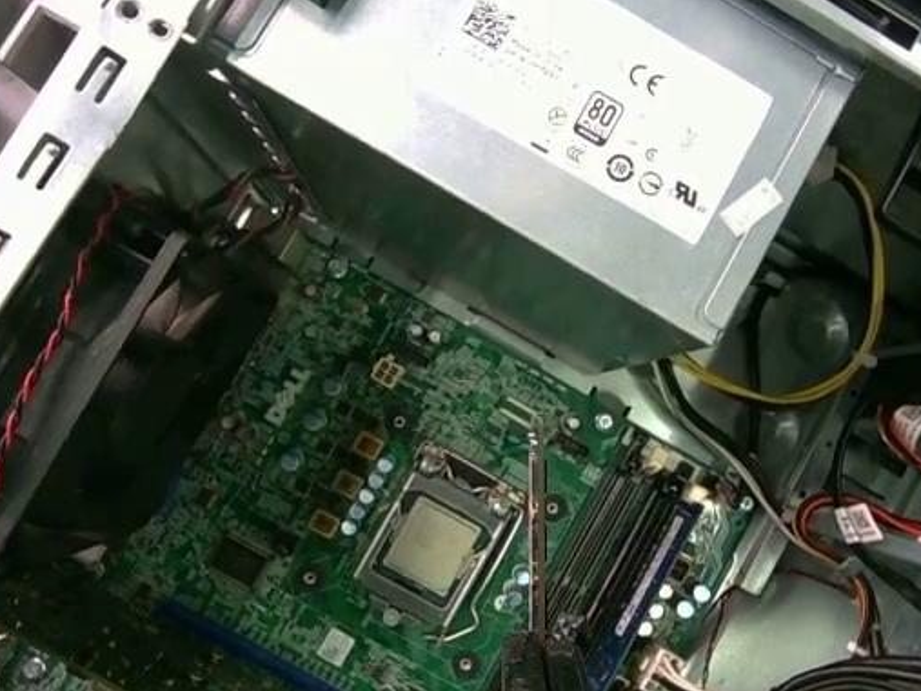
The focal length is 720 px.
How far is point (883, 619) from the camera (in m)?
0.305
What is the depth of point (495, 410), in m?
0.310
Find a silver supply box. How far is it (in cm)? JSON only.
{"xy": [529, 117], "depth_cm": 17.1}
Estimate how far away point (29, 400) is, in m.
0.156
